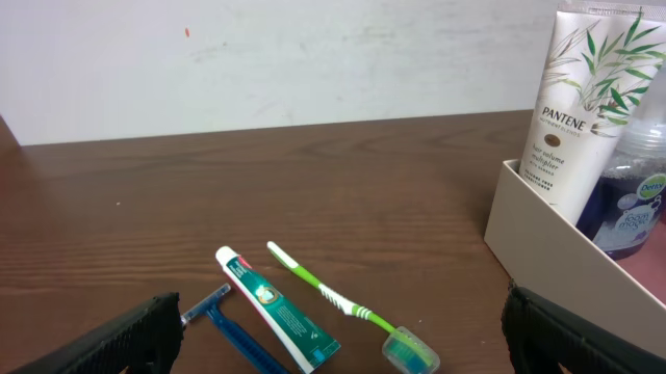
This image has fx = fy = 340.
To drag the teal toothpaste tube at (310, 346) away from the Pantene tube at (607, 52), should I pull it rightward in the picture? No.
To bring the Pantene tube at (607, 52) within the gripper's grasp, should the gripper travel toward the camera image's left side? No.
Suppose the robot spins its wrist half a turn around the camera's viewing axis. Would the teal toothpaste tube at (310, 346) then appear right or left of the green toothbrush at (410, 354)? Right.
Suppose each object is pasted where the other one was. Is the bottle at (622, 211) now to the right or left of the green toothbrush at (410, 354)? Left.
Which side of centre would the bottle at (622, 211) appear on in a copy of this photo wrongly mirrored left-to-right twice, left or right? Right.
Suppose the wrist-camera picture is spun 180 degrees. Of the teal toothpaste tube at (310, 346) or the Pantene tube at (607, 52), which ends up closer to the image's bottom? The Pantene tube.
